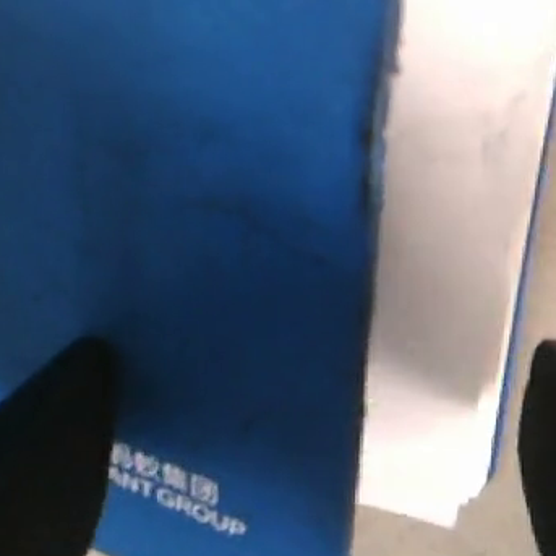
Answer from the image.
Prompt: I need to center on the cover located at (104, 119). Shift left or right?
Response: left

Prompt: What's the along-axis gap between the gripper tips and the cover located at (104, 119)? Answer in cm. Leave out the unit.
Response: 0.6

Prompt: Homework: in the wrist camera image, how far above or below the gripper axis is the cover located at (104, 119)? Answer in cm.
Response: up: 4.2

